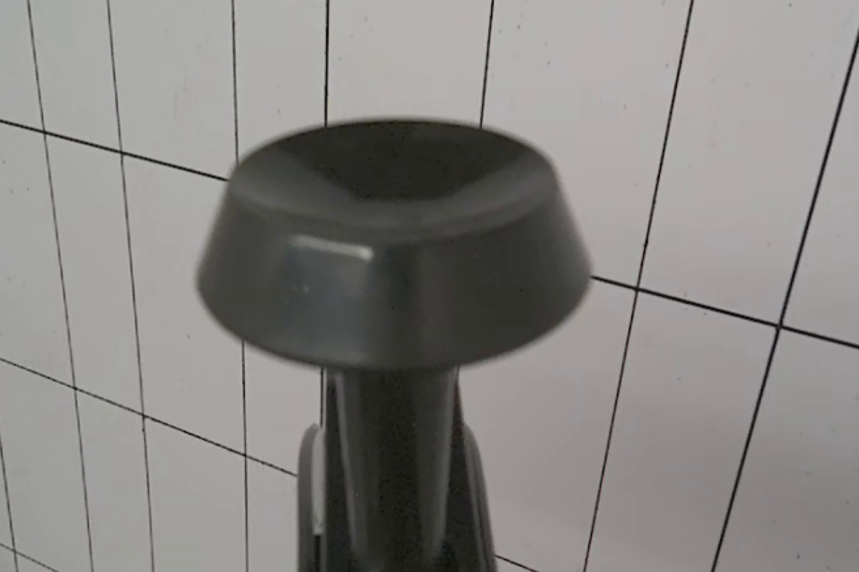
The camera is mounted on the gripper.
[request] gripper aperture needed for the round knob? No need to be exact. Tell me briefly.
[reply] The true width of the round knob is 33 millimeters.
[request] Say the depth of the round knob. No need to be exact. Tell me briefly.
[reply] The distance between the lens and the round knob is 70 millimeters.
